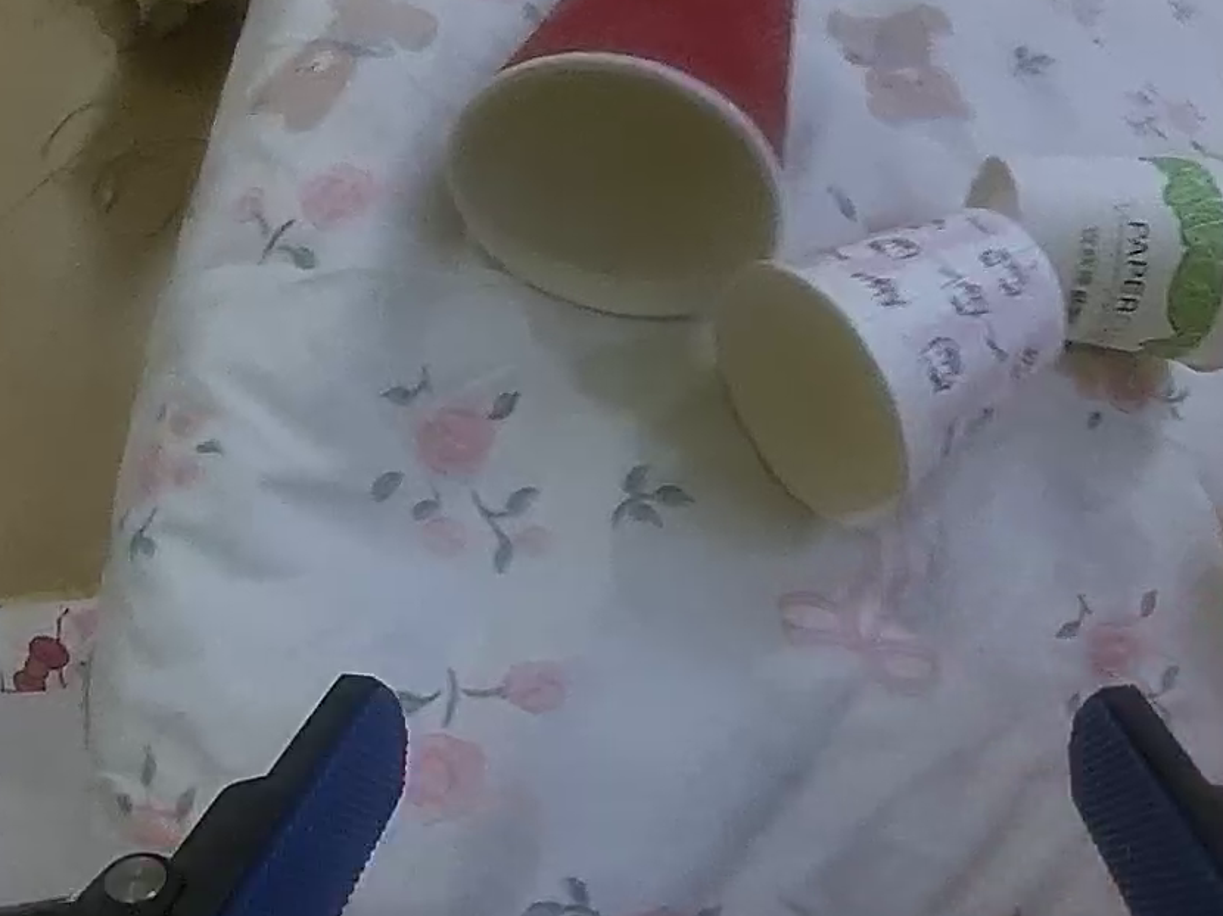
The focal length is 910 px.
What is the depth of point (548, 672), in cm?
20.3
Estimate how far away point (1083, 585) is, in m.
0.254
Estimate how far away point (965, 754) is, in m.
0.225
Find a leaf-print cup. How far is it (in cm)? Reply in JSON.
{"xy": [873, 355], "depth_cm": 18.7}
